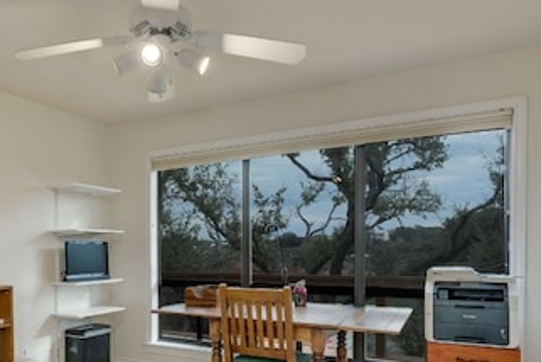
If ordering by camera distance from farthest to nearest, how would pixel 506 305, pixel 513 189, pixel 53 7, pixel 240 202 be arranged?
pixel 240 202 → pixel 513 189 → pixel 506 305 → pixel 53 7

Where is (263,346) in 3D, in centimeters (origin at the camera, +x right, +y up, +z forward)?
(-5, -105, 295)

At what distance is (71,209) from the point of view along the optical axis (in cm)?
420

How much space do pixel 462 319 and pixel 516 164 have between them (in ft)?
3.72

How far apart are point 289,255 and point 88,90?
2179 mm

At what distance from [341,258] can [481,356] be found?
4.41 ft

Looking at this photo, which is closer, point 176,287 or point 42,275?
point 42,275

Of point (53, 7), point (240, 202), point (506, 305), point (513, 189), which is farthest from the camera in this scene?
point (240, 202)

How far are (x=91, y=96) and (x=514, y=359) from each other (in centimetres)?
345

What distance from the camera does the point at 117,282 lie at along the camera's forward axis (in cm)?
439

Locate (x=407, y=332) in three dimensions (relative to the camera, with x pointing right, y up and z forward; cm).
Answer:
(101, -118, 379)

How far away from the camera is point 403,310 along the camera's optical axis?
360 centimetres

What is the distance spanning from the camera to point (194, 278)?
4.52 m

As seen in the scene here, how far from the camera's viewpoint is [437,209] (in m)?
3.79

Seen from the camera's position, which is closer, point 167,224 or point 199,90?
point 199,90

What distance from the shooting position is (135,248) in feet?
14.8

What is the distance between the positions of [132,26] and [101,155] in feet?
9.09

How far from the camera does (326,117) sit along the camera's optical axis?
3.99 m

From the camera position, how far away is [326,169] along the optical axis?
413cm

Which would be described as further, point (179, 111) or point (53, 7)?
point (179, 111)

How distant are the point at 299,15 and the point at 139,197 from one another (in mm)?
2504

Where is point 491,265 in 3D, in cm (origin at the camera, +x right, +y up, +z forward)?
(147, -61, 360)

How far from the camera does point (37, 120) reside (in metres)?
3.90
